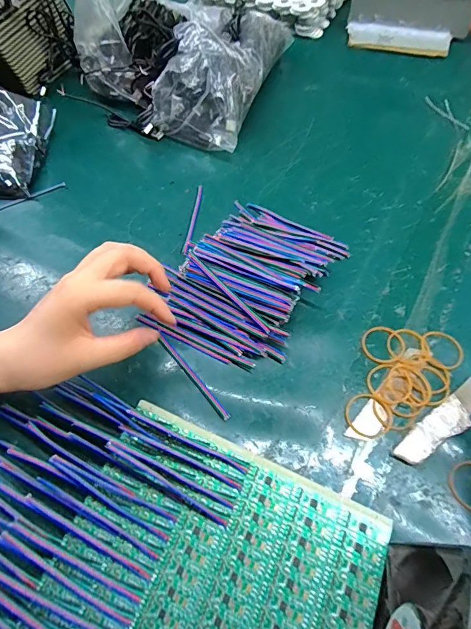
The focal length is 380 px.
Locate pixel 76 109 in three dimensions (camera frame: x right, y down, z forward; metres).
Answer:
(-0.219, -0.284, 0.499)

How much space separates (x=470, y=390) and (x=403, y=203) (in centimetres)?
20.0

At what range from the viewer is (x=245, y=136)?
0.475 m

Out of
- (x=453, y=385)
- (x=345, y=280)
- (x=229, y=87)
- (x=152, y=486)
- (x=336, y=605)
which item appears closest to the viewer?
(x=336, y=605)

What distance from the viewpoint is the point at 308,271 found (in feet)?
1.142

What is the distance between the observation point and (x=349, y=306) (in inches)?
13.95

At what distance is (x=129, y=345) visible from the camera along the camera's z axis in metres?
0.272

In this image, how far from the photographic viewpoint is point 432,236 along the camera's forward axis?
38.7 centimetres

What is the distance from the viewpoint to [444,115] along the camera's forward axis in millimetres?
473

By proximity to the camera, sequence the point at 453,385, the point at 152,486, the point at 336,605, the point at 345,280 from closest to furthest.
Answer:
1. the point at 336,605
2. the point at 152,486
3. the point at 453,385
4. the point at 345,280

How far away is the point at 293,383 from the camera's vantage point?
322mm

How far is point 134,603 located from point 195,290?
0.223 metres

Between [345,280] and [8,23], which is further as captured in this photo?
[8,23]

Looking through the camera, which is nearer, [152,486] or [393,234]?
[152,486]

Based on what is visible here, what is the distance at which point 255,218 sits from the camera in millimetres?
403

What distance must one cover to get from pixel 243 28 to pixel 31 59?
0.985 ft

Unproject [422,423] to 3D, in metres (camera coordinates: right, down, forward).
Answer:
(0.138, 0.080, 0.300)

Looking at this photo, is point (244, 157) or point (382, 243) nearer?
point (382, 243)

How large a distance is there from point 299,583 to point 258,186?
361 mm

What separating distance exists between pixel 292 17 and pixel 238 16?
0.427 ft

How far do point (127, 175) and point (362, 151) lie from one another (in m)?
0.284

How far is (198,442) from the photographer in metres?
0.297

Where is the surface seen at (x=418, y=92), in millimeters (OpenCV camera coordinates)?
(238, -290, 495)
